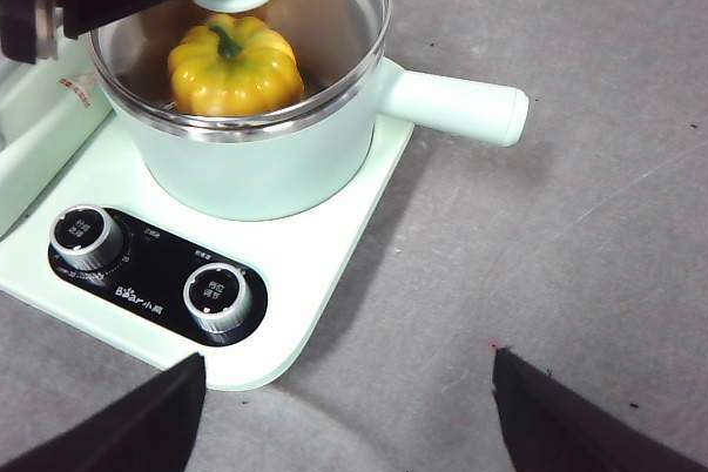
I'm teleoperating. How do I nudge the gripper in its own frame to get to the lid seen at 130,49? -> left: 12.5 cm, up: 6.4 cm and forward: 22.1 cm
